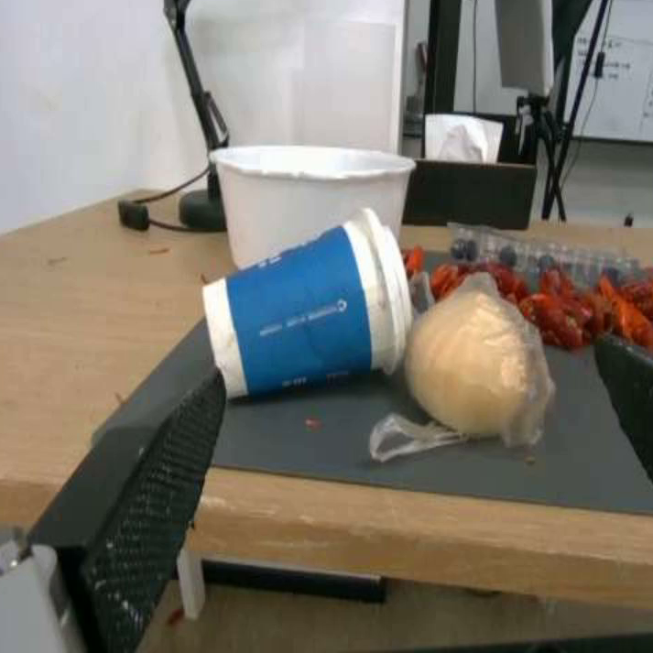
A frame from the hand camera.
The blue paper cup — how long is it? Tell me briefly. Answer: End to end, the blue paper cup spans about 4.9 inches.
